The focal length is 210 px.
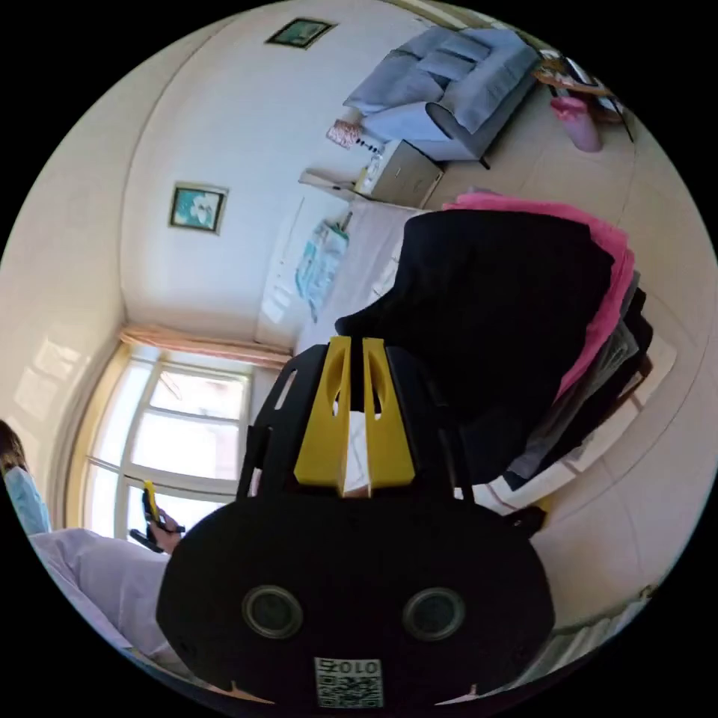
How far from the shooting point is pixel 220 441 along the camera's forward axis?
65.24 inches

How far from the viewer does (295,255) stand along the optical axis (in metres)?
1.744

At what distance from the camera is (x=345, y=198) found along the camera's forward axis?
1.457 m

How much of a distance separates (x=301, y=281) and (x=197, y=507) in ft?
6.973

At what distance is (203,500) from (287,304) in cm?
199.5

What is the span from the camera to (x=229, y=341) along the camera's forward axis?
2027mm

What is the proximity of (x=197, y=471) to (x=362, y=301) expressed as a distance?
1.902 m

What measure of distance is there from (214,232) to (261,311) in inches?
37.97

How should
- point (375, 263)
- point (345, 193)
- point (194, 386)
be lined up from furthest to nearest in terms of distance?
point (194, 386) > point (345, 193) > point (375, 263)

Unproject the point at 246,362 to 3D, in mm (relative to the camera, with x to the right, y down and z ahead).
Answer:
(-1242, -52, 2111)

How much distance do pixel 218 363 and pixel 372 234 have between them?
2123 millimetres

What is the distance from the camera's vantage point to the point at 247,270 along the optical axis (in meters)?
1.746

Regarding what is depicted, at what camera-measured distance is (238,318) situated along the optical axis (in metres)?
2.054

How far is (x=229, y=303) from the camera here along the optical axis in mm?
1911

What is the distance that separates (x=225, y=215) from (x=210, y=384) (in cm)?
176.1

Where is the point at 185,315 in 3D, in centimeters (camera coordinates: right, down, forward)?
(-195.5, -58.0, 182.6)

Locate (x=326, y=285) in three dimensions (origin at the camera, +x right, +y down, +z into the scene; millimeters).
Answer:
(-262, -644, 1575)

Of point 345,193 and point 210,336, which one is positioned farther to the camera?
point 210,336

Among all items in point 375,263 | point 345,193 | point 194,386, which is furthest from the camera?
point 194,386

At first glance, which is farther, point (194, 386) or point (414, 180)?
point (194, 386)

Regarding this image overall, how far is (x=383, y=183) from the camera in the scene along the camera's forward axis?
1209mm

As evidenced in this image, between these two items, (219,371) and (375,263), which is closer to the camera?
(375,263)

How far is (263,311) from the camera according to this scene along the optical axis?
6.835 ft
